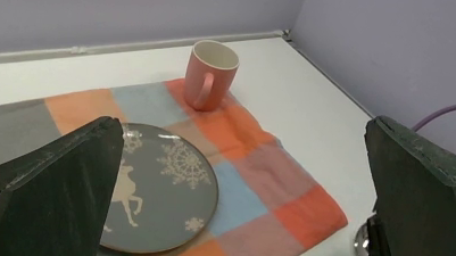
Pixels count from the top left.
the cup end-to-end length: 0.117 metres
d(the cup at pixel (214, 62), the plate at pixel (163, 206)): 0.277 metres
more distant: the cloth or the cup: The cup
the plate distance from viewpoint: 0.573 metres
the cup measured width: 0.077 metres
